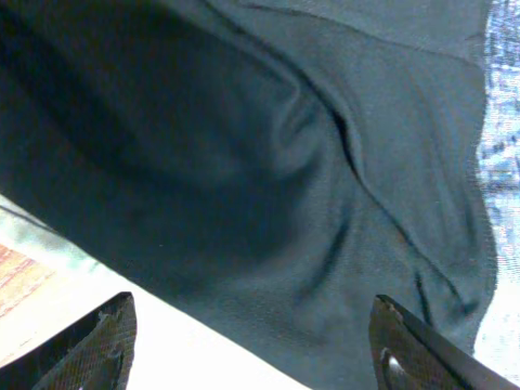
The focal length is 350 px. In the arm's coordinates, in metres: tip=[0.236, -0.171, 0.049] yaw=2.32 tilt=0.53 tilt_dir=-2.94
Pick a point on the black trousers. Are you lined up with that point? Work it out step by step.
Black trousers: at (236, 163)
Going straight down, the gripper lands at: (218, 282)
Offset right in the image: about 0.006 m
Offset up in the image: about 0.048 m
Image right, in the arm's axes = (cos(yaw), sin(yaw)) = (cos(2.32), sin(2.32)) = (-0.681, 0.732)
Image up, in the arm's axes = (-sin(yaw), cos(yaw)) = (-0.732, -0.681)
Move = offset right * image right + offset up * image up = 0.006 * (-0.681, 0.732) + 0.048 * (-0.732, -0.681) = (-0.039, -0.028) m
Goal = tip + move = (0.236, -0.171) + (-0.039, -0.028) = (0.197, -0.199) m
Distance to move = sqrt((-0.039)^2 + (-0.028)^2) = 0.048 m
Lined up (within 0.02 m)? 0.048 >= 0.02, so no
